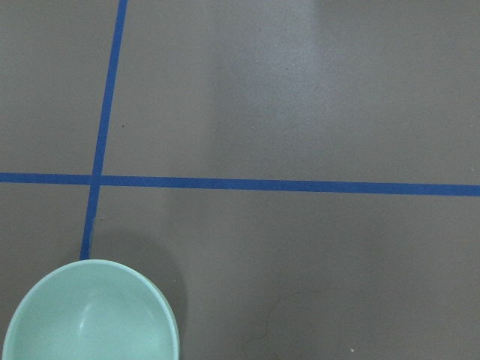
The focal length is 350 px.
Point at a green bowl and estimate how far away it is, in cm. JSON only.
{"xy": [94, 309], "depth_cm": 30.4}
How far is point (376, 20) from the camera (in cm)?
34.6
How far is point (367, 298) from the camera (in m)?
0.29
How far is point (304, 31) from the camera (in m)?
0.35
